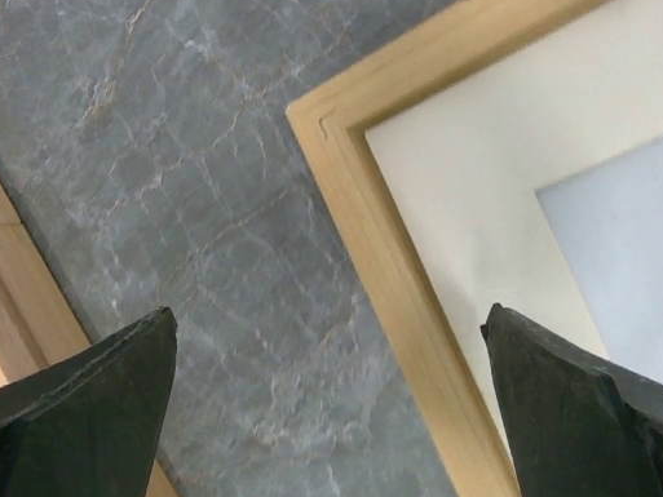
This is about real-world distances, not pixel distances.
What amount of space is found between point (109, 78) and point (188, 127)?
40mm

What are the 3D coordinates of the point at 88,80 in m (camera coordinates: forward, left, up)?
(0.218, 0.094, 0.065)

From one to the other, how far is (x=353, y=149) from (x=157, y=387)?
85 millimetres

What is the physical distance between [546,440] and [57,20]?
226 millimetres

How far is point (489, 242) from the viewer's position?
0.532 ft

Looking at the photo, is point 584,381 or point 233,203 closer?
point 584,381

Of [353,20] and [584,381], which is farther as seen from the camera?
[353,20]

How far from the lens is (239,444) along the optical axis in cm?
21.3

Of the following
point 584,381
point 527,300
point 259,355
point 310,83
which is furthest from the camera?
point 259,355

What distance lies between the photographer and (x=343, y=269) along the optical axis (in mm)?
187

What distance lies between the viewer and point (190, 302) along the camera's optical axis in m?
0.213

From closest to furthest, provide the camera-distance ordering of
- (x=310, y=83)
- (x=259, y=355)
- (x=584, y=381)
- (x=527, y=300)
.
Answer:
(x=584, y=381) < (x=527, y=300) < (x=310, y=83) < (x=259, y=355)

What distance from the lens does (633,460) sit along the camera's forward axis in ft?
0.252

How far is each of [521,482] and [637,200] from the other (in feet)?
0.265

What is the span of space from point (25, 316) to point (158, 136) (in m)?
0.088

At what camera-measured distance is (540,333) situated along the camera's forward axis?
0.122 metres

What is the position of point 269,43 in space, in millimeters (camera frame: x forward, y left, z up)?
(187, 21, 68)

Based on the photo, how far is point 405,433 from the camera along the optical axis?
18.6cm

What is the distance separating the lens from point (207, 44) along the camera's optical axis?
19.6 centimetres

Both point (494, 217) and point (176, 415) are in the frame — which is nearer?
point (494, 217)

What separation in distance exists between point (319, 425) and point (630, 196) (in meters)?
0.125

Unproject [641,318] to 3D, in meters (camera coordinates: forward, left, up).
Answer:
(0.153, -0.086, -0.019)

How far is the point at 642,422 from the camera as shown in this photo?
76 mm
